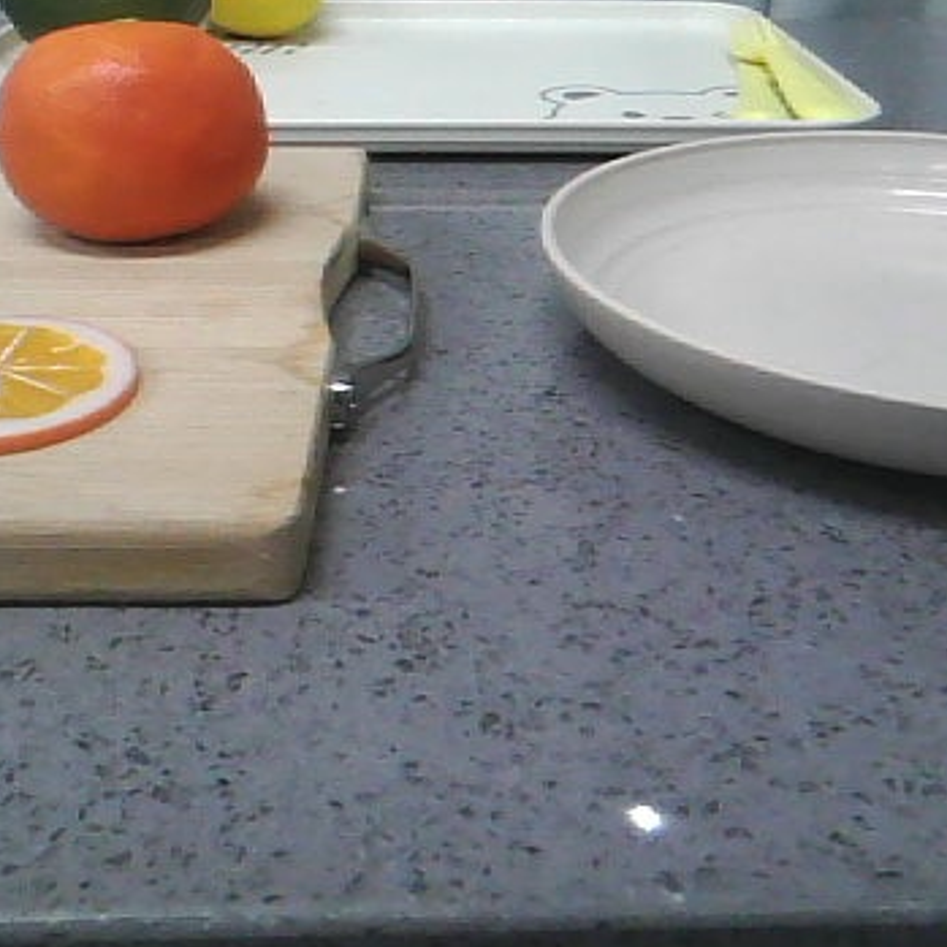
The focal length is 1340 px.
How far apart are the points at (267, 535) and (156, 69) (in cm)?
15.3
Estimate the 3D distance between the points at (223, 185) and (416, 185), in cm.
15.6
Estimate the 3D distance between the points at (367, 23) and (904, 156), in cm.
37.7
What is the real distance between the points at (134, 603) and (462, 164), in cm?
29.0
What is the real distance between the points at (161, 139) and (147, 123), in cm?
0.5
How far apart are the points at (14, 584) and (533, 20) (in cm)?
55.2
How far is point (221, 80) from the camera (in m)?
0.346
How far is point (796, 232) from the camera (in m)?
0.405
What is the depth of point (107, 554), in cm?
22.7
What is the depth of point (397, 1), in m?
0.738
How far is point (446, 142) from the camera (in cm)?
48.4
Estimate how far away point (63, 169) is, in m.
0.334
